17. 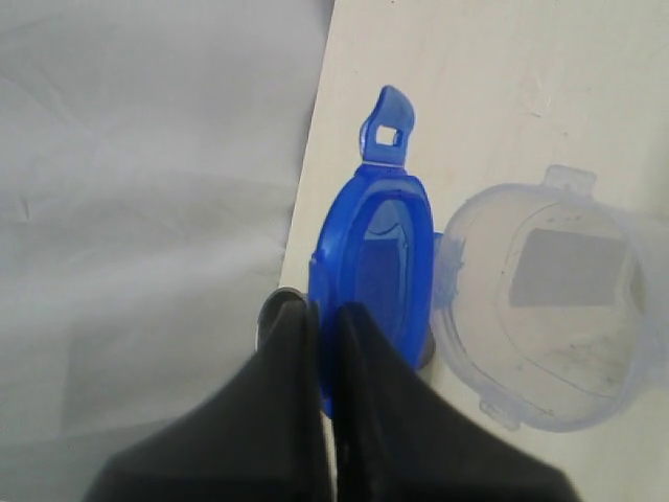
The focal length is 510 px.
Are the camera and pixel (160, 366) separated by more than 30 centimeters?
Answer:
yes
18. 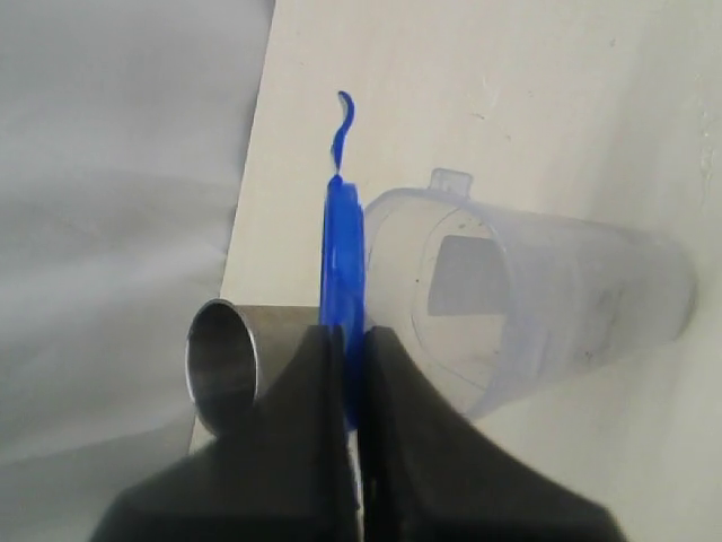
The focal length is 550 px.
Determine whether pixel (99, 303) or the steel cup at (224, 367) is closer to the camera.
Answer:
the steel cup at (224, 367)
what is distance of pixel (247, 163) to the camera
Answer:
56.3 centimeters
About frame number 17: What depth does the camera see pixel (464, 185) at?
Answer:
39.4 centimeters
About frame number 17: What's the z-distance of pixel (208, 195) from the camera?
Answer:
52.5 centimeters
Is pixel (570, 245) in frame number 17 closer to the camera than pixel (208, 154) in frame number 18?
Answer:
yes
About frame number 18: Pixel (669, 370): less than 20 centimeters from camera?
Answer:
no
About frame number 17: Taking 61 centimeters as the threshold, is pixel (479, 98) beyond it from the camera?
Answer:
no
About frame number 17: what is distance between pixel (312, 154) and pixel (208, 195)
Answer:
11.9 centimeters
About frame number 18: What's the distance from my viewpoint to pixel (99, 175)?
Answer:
48.4 centimeters
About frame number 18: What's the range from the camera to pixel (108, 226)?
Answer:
50.3 centimeters
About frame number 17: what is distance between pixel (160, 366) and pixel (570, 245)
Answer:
42.3 centimeters
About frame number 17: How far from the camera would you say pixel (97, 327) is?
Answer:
50.1 centimeters
